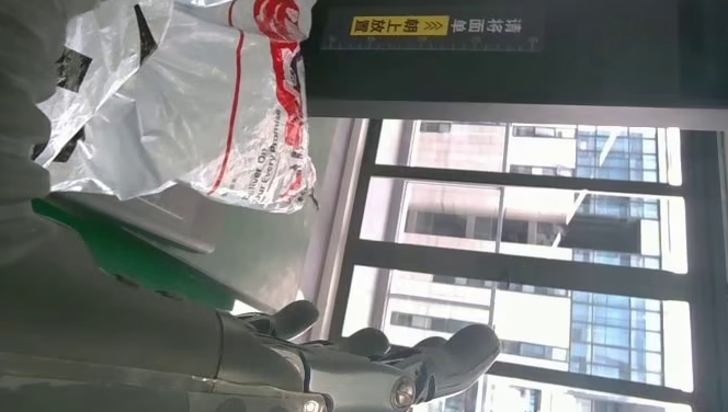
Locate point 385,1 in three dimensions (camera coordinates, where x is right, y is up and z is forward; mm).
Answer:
(19, 179, 418)

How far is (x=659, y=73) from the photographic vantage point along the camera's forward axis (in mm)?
348

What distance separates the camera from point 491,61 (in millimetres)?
381

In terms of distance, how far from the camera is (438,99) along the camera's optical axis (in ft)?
1.260

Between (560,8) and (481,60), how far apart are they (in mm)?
76

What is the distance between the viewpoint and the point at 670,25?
355mm

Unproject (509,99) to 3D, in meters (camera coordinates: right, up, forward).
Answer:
(0.114, 0.084, 0.370)

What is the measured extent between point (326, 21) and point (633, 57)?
25.3 cm

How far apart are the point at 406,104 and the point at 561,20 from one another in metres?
0.140

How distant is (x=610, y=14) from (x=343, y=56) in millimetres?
216

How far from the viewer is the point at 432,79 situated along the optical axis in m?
0.389

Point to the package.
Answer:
[204, 95]

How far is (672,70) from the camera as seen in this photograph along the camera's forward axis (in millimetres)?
347

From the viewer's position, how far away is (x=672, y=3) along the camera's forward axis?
1.179ft

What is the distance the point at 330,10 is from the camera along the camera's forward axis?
42.8 cm
